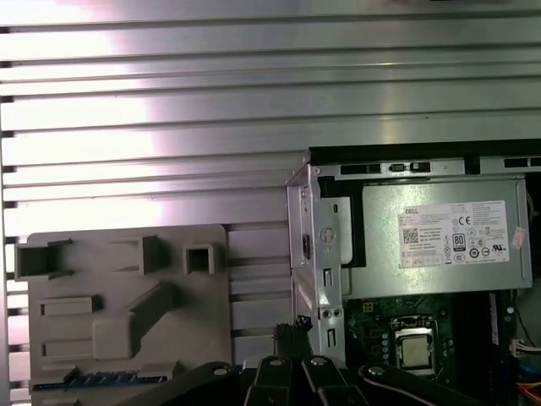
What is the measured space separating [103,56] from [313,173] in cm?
31.3

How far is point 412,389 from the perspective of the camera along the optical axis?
98 millimetres

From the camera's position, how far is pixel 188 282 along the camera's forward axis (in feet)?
1.212

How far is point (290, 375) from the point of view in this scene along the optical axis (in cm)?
10.5

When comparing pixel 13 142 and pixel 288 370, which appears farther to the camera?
pixel 13 142

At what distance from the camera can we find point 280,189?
1.256ft

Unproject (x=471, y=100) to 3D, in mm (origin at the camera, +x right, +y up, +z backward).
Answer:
(241, 128, -397)

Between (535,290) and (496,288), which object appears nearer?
(496,288)

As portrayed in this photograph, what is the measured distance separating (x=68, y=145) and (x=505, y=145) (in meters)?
0.416

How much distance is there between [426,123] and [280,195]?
0.194 m

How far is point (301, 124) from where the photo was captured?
1.269ft

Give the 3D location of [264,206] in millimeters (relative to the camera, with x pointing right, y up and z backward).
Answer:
(-6, 1, -381)

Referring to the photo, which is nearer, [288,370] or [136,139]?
[288,370]

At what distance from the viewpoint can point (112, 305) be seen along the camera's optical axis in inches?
14.33

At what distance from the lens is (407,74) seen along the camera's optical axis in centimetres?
39.5

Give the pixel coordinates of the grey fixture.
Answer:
(119, 305)

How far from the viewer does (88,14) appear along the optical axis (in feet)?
1.252

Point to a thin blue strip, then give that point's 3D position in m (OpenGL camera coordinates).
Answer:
(102, 377), at (-0.175, -0.179, -0.349)

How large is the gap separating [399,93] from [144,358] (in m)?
0.419
